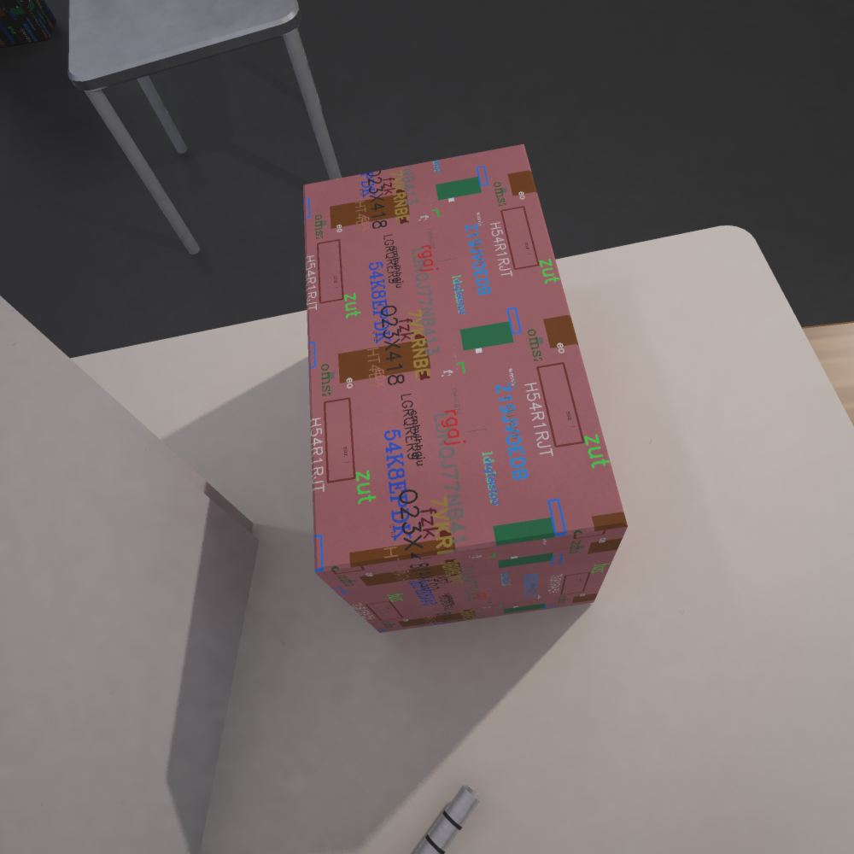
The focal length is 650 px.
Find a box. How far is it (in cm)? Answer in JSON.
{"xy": [449, 400], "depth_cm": 16.1}
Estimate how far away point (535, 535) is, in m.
0.142
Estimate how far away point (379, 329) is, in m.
0.173
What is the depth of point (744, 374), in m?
0.239
